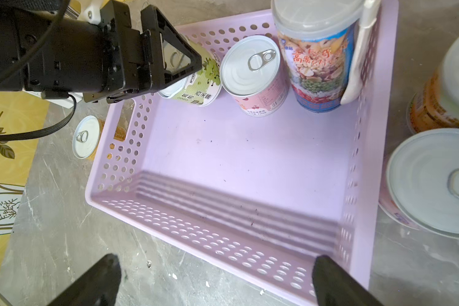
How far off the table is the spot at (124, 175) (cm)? 3.0
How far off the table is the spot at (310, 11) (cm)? 14.6
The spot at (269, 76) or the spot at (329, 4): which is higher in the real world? spot at (329, 4)
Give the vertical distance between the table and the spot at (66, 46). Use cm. 20.7
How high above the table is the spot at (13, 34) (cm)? 23.4
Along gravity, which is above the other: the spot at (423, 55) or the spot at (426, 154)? spot at (426, 154)
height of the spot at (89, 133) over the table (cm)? 5.9
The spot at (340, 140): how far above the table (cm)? 0.0
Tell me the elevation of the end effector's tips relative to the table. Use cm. 18.2
